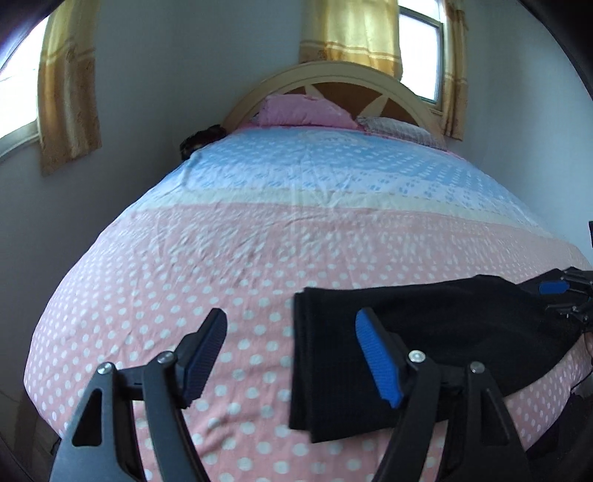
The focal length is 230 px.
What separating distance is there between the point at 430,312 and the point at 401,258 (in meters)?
0.107

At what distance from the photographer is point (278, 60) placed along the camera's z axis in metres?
1.290

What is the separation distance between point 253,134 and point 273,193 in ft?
2.544

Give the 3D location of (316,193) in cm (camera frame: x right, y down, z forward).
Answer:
(5.1, -11.5, 42.2)

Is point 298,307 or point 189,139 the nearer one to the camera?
point 298,307

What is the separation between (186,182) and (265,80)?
1468 mm

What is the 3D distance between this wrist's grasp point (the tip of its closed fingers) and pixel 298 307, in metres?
0.063

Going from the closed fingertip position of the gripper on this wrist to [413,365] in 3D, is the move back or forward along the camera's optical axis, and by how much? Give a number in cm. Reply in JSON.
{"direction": "back", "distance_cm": 6.7}

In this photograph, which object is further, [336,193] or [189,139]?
[189,139]

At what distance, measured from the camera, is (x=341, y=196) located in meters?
0.414

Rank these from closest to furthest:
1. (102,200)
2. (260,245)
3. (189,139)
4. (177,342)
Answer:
1. (177,342)
2. (260,245)
3. (102,200)
4. (189,139)

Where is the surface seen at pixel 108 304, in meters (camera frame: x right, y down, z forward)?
(-0.204, 0.057, 0.190)

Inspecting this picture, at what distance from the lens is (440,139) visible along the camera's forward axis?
148.3cm

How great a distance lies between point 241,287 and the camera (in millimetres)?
227

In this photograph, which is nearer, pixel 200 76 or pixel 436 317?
pixel 436 317

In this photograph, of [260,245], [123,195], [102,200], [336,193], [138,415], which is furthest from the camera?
[123,195]

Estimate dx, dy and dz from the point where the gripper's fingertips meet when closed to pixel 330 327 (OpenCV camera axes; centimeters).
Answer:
(3.2, 2.4, 4.1)

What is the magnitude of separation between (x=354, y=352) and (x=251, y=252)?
17.0 cm

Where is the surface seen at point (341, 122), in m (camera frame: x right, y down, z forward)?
(0.316, -0.802, 1.198)

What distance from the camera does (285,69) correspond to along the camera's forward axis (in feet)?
4.347

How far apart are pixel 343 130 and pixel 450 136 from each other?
1.259 metres

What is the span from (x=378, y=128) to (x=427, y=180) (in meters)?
1.000

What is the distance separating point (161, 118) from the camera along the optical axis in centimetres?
132.5

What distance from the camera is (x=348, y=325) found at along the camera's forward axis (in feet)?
0.564

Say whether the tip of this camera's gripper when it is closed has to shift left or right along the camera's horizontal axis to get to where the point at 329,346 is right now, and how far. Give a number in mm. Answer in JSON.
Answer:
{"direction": "right", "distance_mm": 30}

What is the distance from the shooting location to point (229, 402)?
0.450ft

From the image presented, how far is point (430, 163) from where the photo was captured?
765 millimetres
